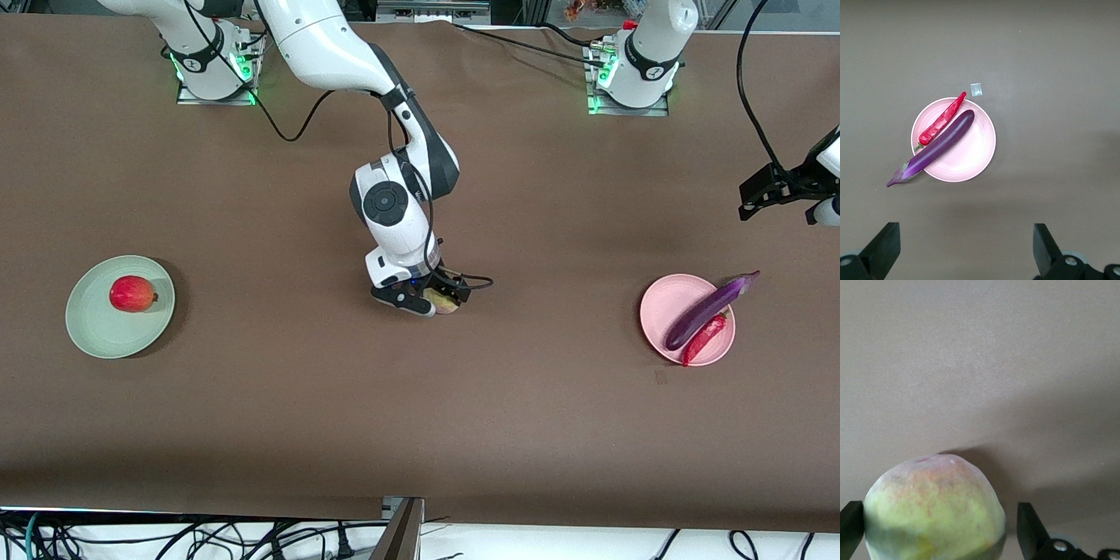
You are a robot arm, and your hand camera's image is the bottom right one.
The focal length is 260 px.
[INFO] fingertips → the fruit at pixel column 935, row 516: 0.035m
